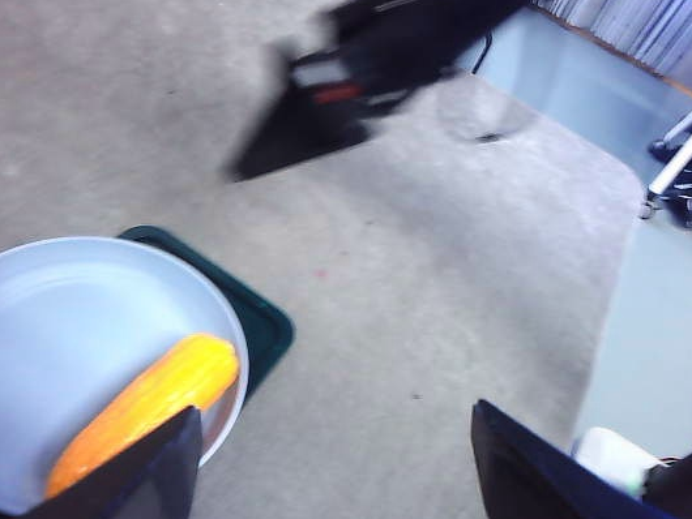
Q: Locate a plate and estimate the distance from the camera (millimetres). Don't guess: give "skip" if it isn't shown.
A: 43,343, 408 mm
Q: Give a pixel on the corn, and its distance along the optical axis in millimetres. Don't guess: give "skip" if it isn't shown.
A: 146,408, 357 mm
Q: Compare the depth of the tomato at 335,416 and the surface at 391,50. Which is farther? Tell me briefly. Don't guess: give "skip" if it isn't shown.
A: skip
Q: What depth would a depth sensor at the camera report for the surface at 535,161 in millimetres? Tell me briefly.
A: The camera is 771 mm from the surface at 535,161.
